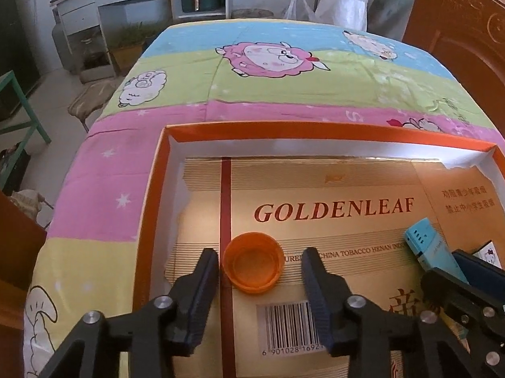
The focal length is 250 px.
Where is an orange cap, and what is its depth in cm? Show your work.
Pixel: (252, 267)
Edges: (238, 290), (267, 234)
Span in pixels = √((267 - 238)² + (290 - 234)²) = 63 px
True span ≈ 3.1 cm
Depth = focal length · true span / span in pixels = 250 · 3.1 / 63 = 12.3 cm
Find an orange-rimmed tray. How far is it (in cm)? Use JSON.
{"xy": [328, 132], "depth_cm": 15.3}
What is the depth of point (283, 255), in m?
0.118
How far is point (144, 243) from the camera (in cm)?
10.4
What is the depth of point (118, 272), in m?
0.119
